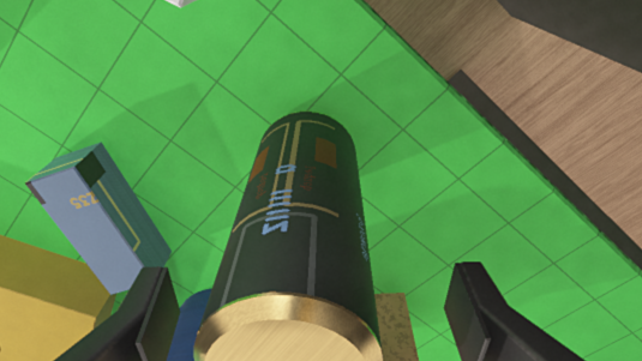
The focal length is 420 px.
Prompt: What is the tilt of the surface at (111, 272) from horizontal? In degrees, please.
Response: 0

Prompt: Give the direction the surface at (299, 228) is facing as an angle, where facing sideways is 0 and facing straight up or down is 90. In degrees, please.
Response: 0

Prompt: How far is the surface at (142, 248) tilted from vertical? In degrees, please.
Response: 0

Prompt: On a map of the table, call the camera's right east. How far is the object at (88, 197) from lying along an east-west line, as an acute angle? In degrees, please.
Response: 71

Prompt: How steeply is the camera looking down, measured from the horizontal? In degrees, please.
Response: 59

